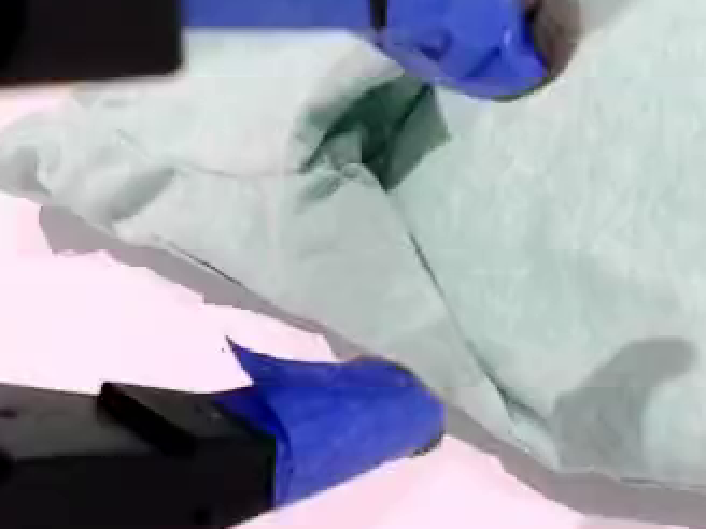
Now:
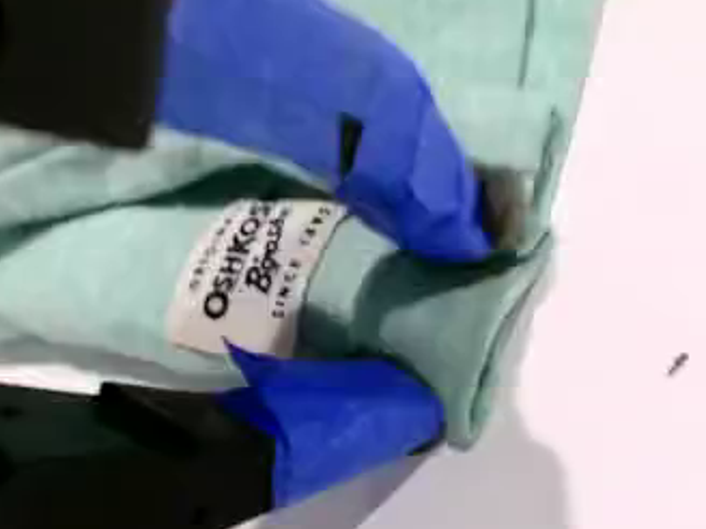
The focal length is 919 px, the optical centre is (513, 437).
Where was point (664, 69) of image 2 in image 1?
out of view
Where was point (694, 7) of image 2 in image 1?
out of view
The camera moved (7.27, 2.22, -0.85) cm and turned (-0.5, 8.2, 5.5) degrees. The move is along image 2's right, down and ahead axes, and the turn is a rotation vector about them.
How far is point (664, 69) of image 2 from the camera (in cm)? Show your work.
Same point in image 1: out of view, so can't triangulate
Estimated depth ≈ 11.4 cm
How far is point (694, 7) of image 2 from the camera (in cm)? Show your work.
Same point in image 1: out of view, so can't triangulate
Estimated depth ≈ 11.4 cm
